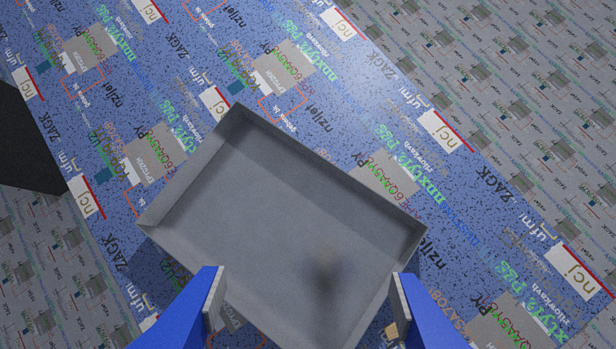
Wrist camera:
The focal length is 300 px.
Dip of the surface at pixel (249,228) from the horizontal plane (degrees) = 0
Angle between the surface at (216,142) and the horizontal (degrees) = 90
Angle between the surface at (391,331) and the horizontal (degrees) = 1
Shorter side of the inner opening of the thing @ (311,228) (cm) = 23.7
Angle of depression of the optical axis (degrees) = 75
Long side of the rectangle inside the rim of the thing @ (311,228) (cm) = 34.2
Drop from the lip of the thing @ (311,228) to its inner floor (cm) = 5.4
